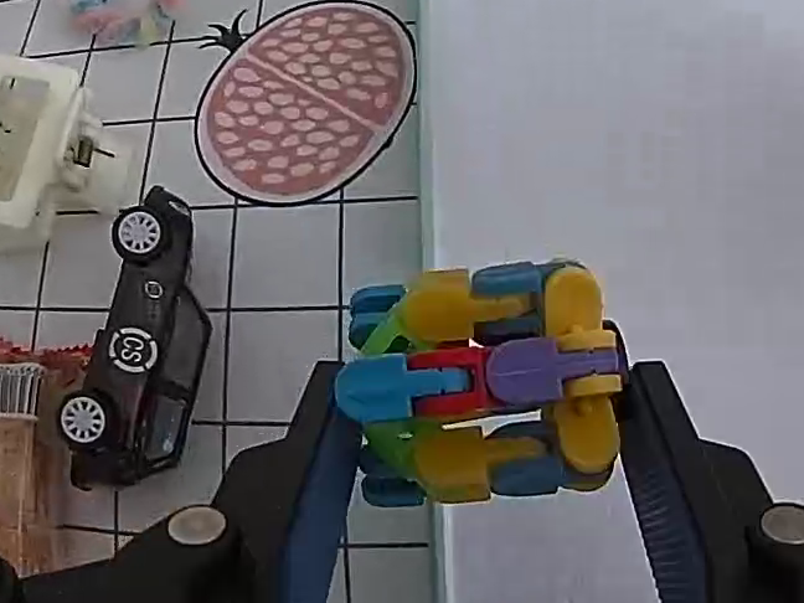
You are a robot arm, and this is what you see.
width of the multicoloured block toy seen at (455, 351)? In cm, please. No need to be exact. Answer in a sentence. Width-wise, the multicoloured block toy seen at (455, 351) comes in at 4 cm.
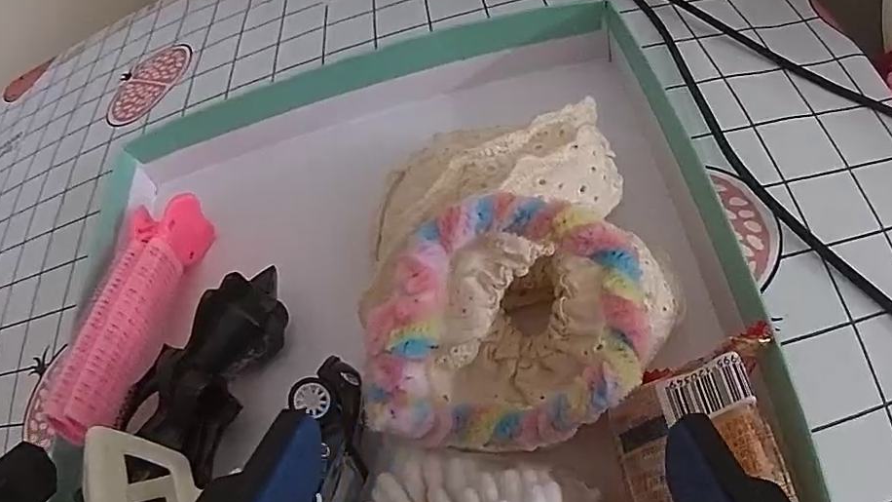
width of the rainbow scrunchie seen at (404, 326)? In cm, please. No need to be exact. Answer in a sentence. Width-wise, the rainbow scrunchie seen at (404, 326) comes in at 6 cm.
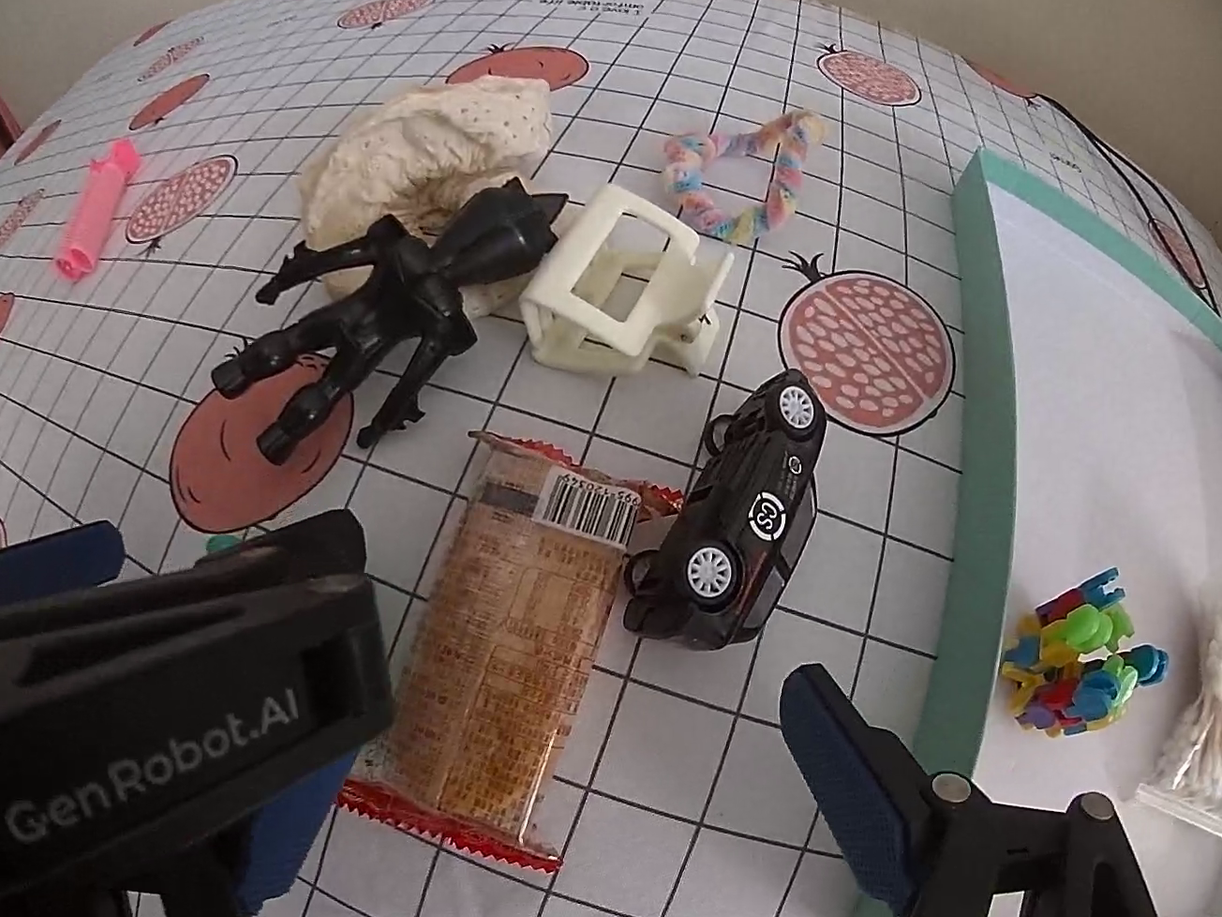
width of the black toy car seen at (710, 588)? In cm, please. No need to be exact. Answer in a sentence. Width-wise, the black toy car seen at (710, 588) comes in at 3 cm.
